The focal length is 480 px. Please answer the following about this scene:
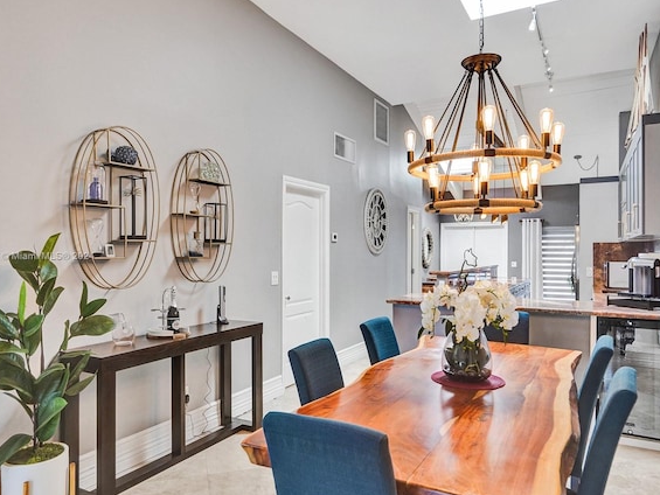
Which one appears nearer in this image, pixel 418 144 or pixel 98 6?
pixel 98 6

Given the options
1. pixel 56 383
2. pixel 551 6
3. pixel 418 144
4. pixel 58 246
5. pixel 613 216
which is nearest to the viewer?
pixel 56 383

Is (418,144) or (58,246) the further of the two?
(418,144)

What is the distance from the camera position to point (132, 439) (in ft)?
9.57

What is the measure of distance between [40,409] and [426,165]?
2387 mm

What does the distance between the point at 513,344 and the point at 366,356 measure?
311 centimetres

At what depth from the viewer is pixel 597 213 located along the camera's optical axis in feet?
21.7

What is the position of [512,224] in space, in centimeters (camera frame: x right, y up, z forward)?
(381, 47, 1008)

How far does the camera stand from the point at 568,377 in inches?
89.6

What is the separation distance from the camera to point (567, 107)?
7210 millimetres

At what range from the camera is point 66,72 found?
2.59m

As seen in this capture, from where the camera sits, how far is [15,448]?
196 centimetres

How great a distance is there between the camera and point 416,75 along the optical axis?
5.37 meters

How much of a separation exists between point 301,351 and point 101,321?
953 mm

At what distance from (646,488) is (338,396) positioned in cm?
204

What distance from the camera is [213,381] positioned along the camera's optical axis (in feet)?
11.8

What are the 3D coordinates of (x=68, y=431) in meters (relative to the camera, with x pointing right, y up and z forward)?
(-1.38, -0.97, 2.46)

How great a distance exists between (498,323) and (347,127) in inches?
149

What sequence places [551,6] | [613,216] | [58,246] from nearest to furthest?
1. [58,246]
2. [551,6]
3. [613,216]

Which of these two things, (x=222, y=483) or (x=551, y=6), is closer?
(x=222, y=483)

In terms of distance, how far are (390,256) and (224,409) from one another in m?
3.76

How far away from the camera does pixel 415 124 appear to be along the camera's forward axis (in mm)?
7775

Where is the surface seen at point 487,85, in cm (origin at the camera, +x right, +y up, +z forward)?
(187, 192, 576)
